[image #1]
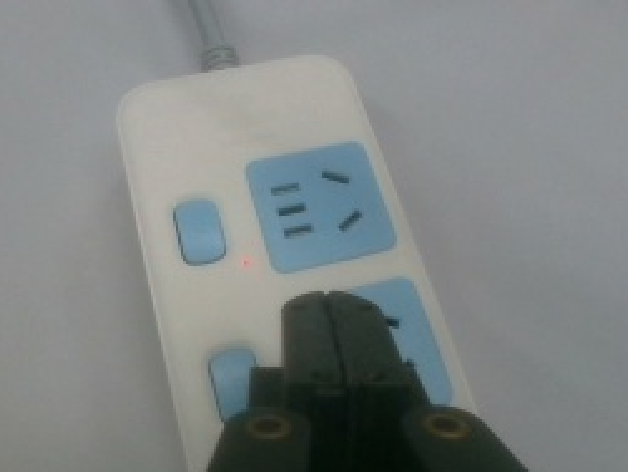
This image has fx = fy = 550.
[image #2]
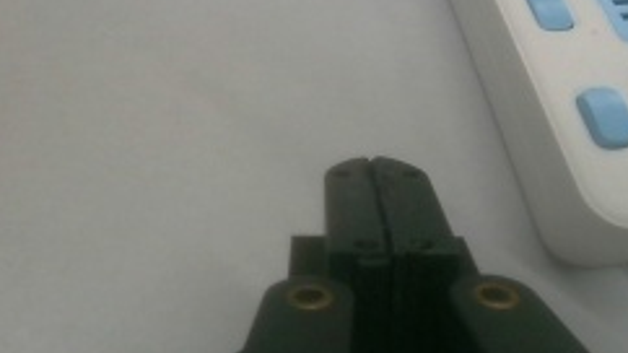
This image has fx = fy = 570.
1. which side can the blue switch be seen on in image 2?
right
